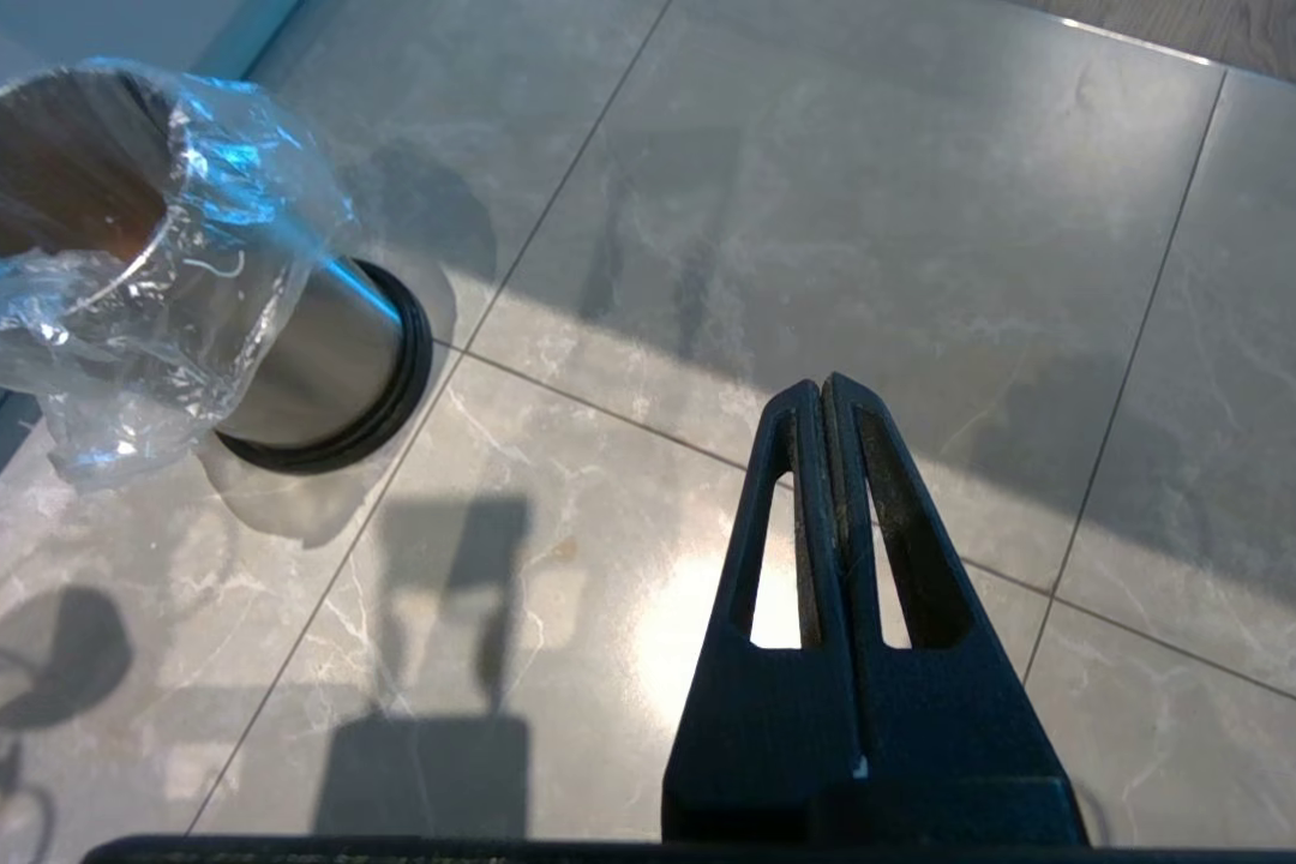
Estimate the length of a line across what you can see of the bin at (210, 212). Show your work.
Actual size ~ 23.6 cm
Opposite edges: (210, 82), (210, 428)
Size in the image = 428 - 82 = 346 px
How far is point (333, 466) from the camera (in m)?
0.708
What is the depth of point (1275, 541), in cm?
64.1
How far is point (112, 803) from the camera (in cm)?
64.1
